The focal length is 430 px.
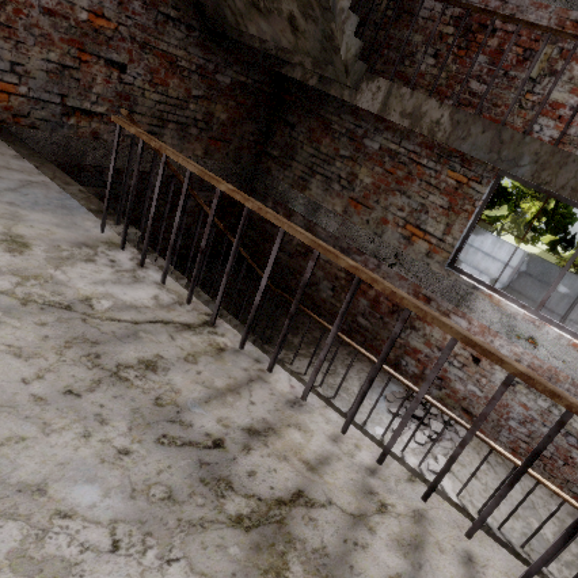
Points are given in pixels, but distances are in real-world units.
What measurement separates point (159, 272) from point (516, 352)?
179 inches

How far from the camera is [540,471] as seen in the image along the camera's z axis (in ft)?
17.4

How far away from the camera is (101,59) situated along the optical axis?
5150 mm

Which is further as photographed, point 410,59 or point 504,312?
point 410,59

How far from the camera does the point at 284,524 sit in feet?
5.32

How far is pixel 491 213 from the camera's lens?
23.5m

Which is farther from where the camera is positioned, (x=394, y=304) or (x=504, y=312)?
(x=394, y=304)

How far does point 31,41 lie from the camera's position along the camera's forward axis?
15.2 feet

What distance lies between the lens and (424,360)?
6174 mm

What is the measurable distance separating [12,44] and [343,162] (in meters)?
4.06

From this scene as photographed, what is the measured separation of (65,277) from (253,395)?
4.37ft

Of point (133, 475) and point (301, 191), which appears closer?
point (133, 475)

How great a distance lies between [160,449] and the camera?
1.76 m

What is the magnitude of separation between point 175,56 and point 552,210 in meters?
23.6

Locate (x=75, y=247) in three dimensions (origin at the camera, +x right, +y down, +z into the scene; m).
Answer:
(-1.39, -0.26, 3.02)

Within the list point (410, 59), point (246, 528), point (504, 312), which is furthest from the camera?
point (410, 59)

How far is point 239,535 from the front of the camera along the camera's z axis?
5.01ft

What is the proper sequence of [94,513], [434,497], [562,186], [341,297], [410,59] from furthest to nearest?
1. [341,297]
2. [410,59]
3. [562,186]
4. [434,497]
5. [94,513]

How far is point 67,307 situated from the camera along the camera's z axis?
7.92 ft

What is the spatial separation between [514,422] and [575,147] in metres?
3.46

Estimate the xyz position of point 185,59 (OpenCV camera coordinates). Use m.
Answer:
(-1.27, -2.86, 5.84)

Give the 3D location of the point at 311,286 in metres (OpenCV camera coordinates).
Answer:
(0.40, -0.01, 7.30)

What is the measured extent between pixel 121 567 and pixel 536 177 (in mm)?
4018
